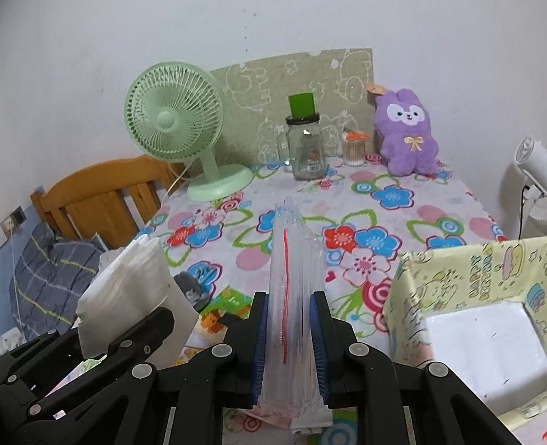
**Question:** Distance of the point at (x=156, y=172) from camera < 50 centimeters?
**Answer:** nope

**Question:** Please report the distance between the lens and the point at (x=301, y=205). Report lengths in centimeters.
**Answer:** 48.4

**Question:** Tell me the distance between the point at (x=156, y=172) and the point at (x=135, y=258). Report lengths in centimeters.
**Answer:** 68.2

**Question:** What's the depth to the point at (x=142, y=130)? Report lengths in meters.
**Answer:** 0.466

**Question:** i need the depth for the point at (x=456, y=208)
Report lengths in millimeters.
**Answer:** 381

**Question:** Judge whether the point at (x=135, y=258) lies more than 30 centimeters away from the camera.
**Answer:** nope

